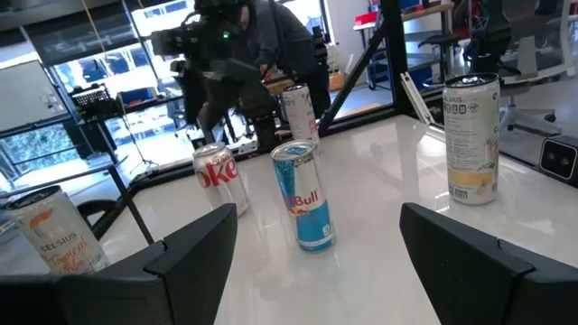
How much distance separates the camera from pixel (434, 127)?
Estimated at 64.7 cm.

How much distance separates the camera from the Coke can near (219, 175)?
Estimated at 46.0 cm.

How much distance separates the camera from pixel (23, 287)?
Estimated at 3.5 cm.

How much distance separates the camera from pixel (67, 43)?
Estimated at 340.2 cm.

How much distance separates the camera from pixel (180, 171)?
Estimated at 76.0 cm.

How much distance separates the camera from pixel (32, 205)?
Estimated at 33.7 cm.

